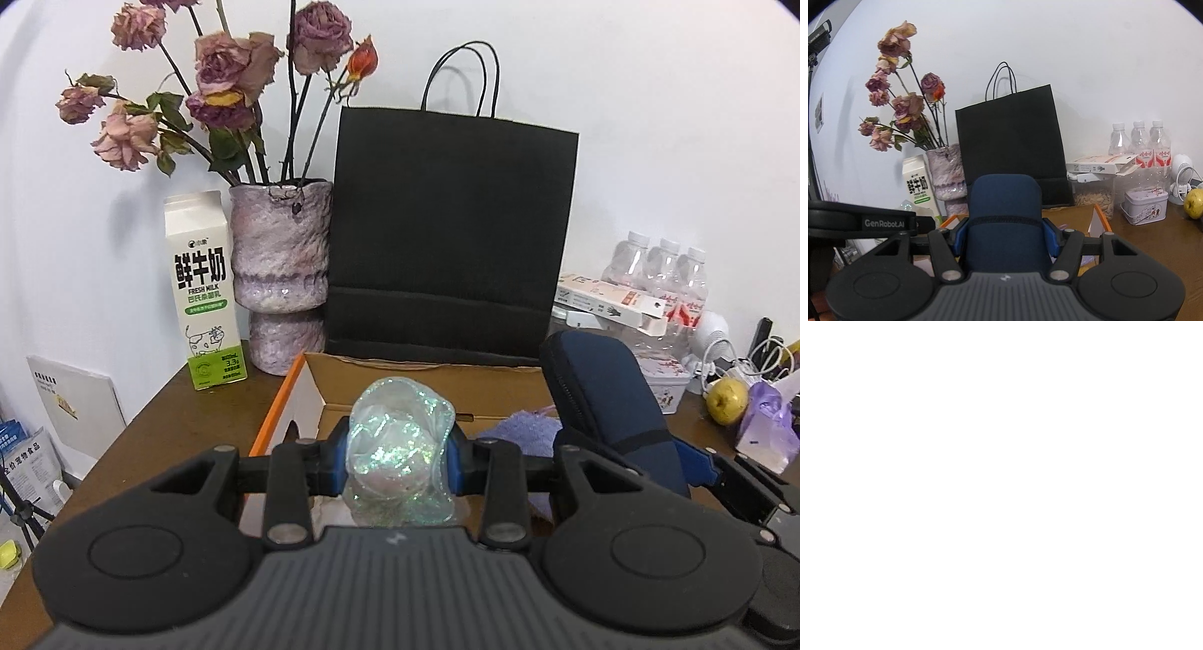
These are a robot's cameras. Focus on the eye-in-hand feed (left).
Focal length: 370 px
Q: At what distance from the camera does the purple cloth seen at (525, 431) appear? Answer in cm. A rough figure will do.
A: 32 centimetres.
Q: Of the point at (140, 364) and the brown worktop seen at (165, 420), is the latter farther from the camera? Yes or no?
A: No.
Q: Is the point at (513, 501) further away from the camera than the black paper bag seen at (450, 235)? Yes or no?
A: No.
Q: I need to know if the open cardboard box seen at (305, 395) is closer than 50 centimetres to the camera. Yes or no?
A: Yes.
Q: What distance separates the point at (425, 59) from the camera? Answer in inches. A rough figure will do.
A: 16 inches.
